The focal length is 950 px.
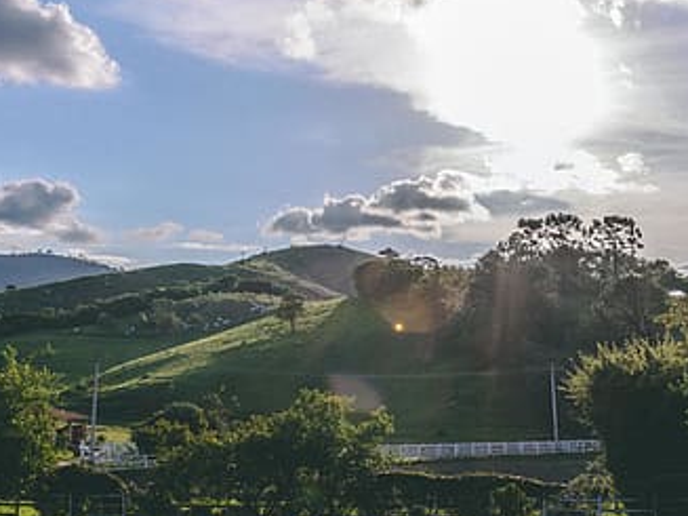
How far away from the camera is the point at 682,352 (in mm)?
35182

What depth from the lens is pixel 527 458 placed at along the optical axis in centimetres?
5679

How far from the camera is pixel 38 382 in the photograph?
38.0m

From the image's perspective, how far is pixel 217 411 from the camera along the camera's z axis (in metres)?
57.2

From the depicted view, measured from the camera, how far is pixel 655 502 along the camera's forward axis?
31.8 meters

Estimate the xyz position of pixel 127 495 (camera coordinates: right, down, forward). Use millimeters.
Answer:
(-8231, 9255, 38209)

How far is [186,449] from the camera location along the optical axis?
3658 cm

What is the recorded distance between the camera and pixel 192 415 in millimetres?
63163

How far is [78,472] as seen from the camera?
38974 millimetres

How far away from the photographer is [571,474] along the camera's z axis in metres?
53.0
